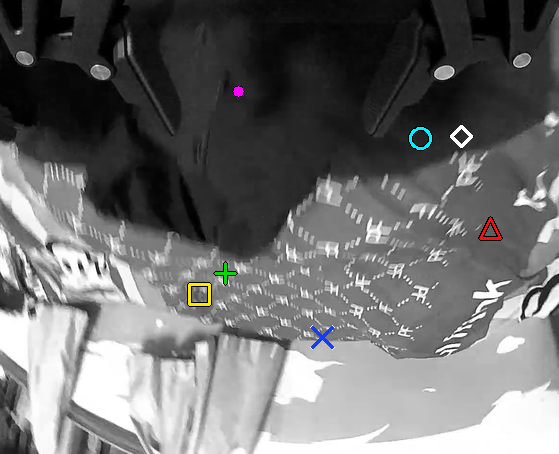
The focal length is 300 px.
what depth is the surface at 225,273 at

Around 52.6 centimetres.

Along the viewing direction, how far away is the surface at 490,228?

The depth is 31.5 centimetres.

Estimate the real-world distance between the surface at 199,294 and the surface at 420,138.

approx 56.3 centimetres

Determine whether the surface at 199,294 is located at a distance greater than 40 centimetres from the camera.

Yes.

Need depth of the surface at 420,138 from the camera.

16.6 centimetres.

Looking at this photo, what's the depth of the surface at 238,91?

About 17.6 centimetres from the camera.

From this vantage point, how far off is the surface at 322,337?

It's about 72.3 centimetres away.

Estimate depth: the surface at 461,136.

Somewhere near 15.6 centimetres.

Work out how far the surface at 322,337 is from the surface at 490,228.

Looks like 52.3 centimetres.

